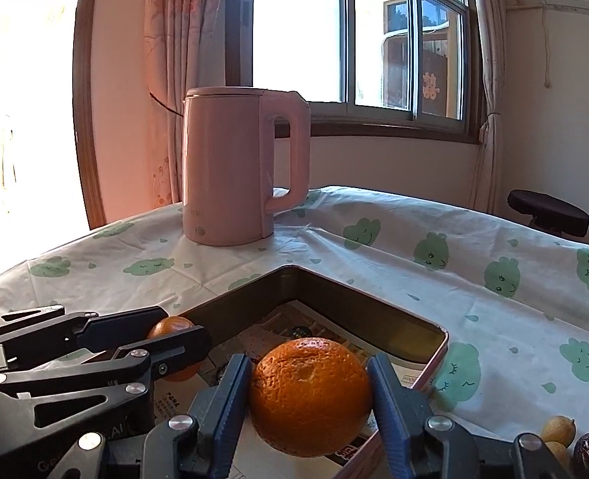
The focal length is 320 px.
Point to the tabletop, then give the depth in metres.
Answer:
(561, 337), 0.217 metres

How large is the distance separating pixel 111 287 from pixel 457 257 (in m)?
0.409

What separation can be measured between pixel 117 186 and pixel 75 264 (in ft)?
2.366

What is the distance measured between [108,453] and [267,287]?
204 mm

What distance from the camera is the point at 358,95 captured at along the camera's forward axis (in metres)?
1.477

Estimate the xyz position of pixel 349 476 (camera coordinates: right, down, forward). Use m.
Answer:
(0.022, 0.097, 0.102)

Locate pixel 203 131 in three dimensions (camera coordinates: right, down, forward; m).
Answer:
(-0.118, -0.143, 0.386)

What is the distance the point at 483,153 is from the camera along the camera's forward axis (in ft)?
6.331

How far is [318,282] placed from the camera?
255mm

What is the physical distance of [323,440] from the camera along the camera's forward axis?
87 millimetres

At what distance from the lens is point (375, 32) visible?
1.411 m

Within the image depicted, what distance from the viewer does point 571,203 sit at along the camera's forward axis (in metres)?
1.631

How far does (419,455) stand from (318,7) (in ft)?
5.339

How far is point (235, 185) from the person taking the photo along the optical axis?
0.409 metres

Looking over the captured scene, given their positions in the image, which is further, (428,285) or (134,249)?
(134,249)

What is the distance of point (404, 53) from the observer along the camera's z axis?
1559 mm

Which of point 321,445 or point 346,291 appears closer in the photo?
point 321,445

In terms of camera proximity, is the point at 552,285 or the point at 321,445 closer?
the point at 321,445
